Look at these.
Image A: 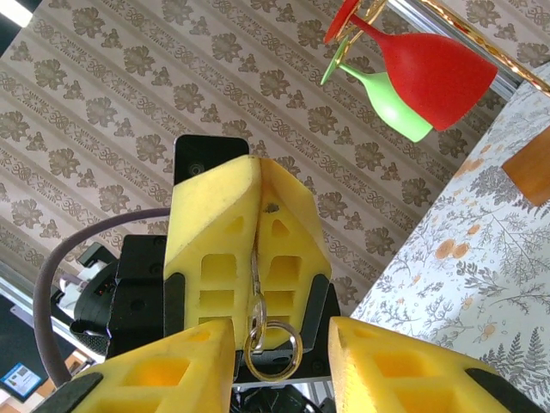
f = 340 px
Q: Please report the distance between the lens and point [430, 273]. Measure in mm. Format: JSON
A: {"estimate_mm": 540}
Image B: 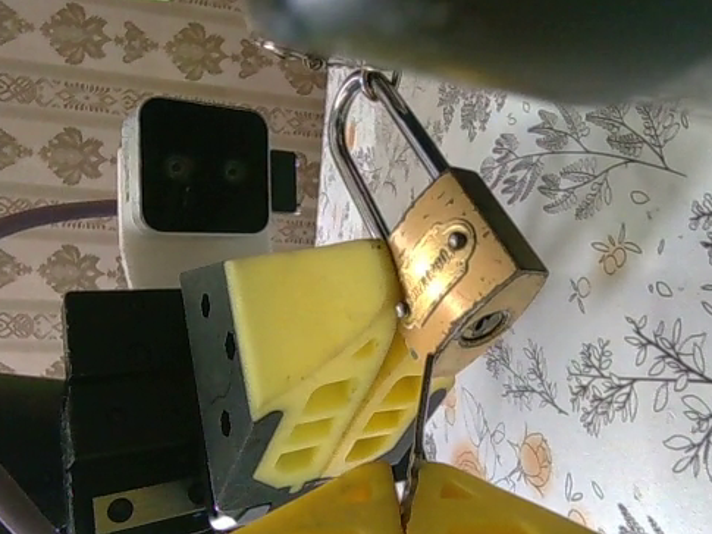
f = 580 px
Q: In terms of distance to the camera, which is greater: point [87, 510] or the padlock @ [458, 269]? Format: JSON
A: {"estimate": "point [87, 510]"}
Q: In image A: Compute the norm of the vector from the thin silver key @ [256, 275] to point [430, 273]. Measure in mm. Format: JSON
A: {"estimate_mm": 518}
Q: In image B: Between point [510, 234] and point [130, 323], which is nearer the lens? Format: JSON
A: {"estimate": "point [510, 234]"}
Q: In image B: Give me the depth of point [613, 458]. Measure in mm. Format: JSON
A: {"estimate_mm": 135}
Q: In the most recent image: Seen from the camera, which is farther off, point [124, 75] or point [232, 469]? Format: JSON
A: {"estimate": "point [124, 75]"}
